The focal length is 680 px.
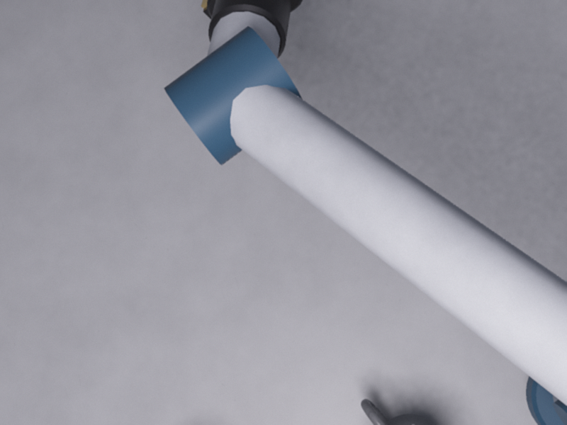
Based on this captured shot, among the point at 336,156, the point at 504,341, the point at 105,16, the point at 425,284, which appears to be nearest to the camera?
the point at 504,341

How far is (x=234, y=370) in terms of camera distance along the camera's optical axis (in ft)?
2.534

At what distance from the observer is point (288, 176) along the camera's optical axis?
0.474 meters

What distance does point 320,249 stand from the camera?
78.2 cm

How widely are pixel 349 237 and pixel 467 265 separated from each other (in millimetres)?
384

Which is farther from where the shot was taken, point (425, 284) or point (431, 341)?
point (431, 341)

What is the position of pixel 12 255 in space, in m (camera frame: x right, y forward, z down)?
(-0.333, 0.834, 0.053)

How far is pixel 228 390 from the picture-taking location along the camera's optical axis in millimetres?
769

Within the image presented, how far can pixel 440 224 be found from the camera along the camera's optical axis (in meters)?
0.411

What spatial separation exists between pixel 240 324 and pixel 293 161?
1.178ft

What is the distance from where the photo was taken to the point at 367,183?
0.436 m

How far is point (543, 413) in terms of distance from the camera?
2.252ft

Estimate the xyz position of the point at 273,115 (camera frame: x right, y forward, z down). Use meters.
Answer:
(-0.007, 0.478, -0.069)

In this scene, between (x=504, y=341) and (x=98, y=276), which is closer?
(x=504, y=341)

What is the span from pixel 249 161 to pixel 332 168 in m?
0.372

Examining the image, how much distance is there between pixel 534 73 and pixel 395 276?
11.21 inches

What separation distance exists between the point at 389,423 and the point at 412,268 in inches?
13.70

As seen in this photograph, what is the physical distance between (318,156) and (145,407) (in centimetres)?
45.5

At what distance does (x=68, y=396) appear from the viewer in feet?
2.606

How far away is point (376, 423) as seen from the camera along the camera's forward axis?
66.8 cm

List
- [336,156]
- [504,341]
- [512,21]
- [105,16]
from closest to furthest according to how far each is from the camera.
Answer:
[504,341], [336,156], [512,21], [105,16]

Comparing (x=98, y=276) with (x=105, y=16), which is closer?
(x=98, y=276)

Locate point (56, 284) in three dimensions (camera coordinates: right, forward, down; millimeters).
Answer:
(-274, 820, 87)
